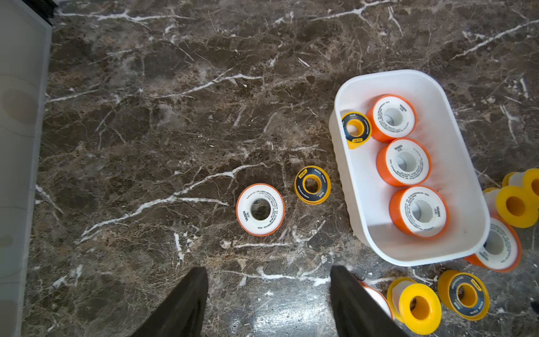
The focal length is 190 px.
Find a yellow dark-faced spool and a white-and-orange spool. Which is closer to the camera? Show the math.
Yellow dark-faced spool: pixel (472, 305), depth ≈ 26.0 cm
White-and-orange spool: pixel (392, 114), depth ≈ 31.3 cm
Comparison: 26.0 < 31.3
Answer: yellow dark-faced spool
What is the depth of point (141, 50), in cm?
36.0
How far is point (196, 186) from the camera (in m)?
0.308
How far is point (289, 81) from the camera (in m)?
0.349
